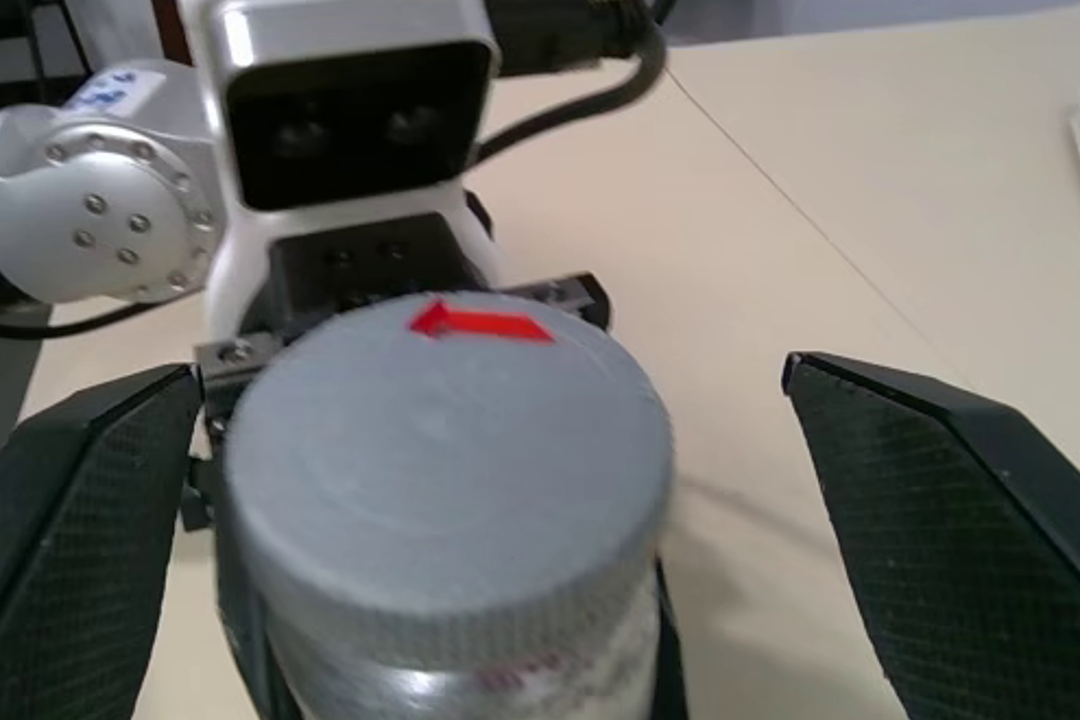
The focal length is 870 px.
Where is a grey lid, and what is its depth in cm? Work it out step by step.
Position in the image: (452, 498)
Opposite edges: (228, 481), (668, 481)
Size in the image = 668 - 228 = 440 px
Actual size ≈ 4.3 cm
Depth = focal length * actual size / size in the image = 870 * 4.3 / 440 = 8.5 cm
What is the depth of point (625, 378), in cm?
9.3
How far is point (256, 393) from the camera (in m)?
0.093
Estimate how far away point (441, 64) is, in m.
0.129
